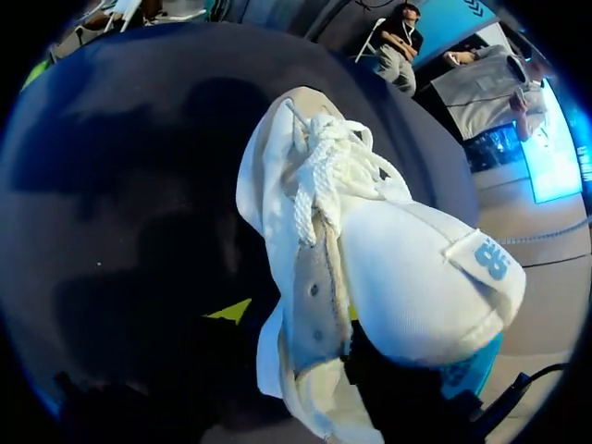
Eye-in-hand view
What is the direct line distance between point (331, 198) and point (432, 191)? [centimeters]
35 cm

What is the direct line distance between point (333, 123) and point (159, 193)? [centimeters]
14 cm

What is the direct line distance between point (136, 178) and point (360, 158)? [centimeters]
17 cm

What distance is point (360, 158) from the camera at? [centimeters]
9 cm

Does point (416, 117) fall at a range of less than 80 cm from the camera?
yes

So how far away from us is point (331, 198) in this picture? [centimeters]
7 cm

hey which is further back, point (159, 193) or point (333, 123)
point (159, 193)

